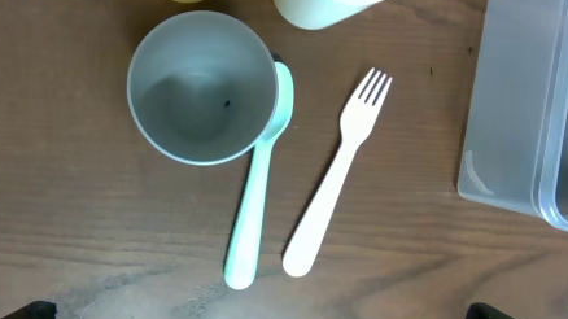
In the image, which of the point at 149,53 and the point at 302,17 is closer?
the point at 149,53

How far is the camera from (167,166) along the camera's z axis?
287mm

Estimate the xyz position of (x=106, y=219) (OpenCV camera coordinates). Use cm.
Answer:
(-12.1, 4.1, 27.7)

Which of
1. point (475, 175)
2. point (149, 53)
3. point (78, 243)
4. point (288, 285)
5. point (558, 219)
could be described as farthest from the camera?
point (475, 175)

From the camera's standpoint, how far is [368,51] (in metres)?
0.324

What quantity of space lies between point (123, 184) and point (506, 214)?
0.980 feet

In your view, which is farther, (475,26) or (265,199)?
(475,26)

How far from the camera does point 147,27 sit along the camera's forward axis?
28.5cm

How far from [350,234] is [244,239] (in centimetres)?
8.2

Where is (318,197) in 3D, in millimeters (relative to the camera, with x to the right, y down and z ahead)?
(24, 28, 309)

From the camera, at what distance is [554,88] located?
0.255m

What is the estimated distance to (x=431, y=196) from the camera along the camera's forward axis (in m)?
0.335

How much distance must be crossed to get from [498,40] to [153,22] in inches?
9.88

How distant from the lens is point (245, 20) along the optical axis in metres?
0.301

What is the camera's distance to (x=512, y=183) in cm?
27.9

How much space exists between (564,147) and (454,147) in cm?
10.2

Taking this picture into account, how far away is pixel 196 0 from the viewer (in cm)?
28.8

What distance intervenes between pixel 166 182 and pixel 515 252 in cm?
28.5

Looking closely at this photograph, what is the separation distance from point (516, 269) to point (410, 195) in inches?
4.51

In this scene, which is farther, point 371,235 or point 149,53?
point 371,235

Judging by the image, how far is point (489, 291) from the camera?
348 mm

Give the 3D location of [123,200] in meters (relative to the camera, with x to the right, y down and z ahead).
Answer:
(-0.110, 0.028, 0.280)

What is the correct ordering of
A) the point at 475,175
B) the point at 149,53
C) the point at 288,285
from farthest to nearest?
1. the point at 475,175
2. the point at 288,285
3. the point at 149,53
